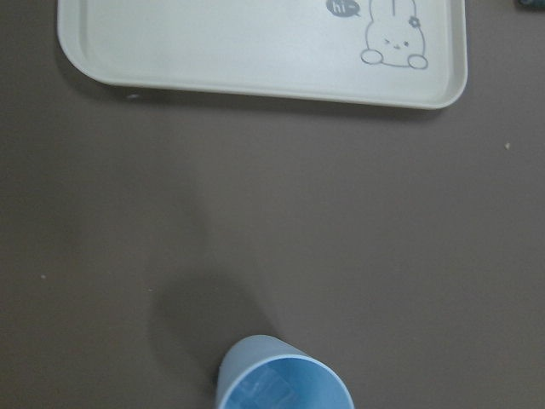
3D distance between point <474, 64> and point <276, 341> = 28.5 cm.
point <247, 176> distance from viewpoint = 29.1 cm.
point <123, 235> distance from viewpoint = 26.9 cm.
range to point <276, 341> = 26.3 cm.
point <474, 64>/point <274, 371> farther from lens = Point <474, 64>.
camera depth of point <9, 156> = 25.6 cm.
depth of point <271, 115> = 29.8 cm.
point <274, 371>–point <271, 115> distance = 18.6 cm.
